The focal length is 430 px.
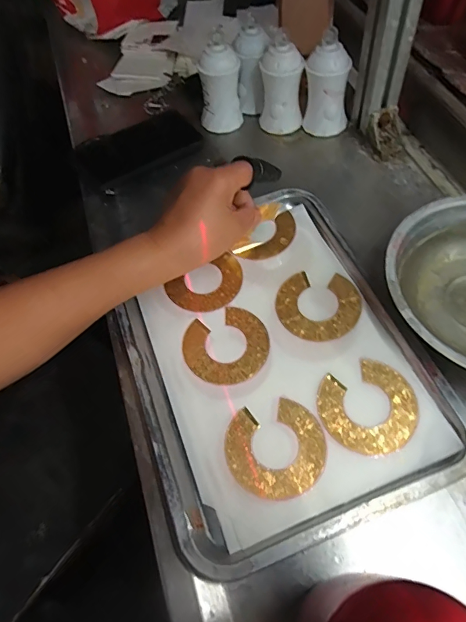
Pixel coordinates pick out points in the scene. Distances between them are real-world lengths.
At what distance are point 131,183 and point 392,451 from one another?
1.423 ft

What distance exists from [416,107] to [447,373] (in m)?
0.402

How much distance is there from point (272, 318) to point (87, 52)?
2.162ft

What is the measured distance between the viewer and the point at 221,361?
16.26 inches

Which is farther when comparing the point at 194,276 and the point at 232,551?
the point at 194,276

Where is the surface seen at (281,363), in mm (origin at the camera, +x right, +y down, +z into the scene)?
(46, 50, 408)

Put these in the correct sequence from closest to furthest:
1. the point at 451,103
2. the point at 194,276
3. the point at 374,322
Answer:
the point at 374,322, the point at 194,276, the point at 451,103

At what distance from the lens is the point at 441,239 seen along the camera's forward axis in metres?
0.448

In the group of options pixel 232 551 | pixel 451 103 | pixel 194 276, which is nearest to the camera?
pixel 232 551

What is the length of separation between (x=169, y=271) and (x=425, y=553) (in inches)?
11.87

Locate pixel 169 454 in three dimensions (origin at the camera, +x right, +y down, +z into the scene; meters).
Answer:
(-0.054, 0.121, 0.359)

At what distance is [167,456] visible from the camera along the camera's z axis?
0.358m

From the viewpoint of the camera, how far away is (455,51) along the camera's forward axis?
2.020 feet

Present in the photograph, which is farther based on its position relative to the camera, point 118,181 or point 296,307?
point 118,181

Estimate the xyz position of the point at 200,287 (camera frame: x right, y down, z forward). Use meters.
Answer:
(-0.035, -0.025, 0.456)

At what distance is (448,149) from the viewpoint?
1.846 feet

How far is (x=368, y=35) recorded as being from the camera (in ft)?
1.595

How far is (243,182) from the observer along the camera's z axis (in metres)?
0.379

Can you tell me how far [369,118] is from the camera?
550 millimetres

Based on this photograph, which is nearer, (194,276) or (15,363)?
(15,363)

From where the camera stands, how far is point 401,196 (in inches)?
20.72

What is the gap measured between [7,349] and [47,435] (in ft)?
1.988

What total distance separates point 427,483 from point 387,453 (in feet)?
0.121
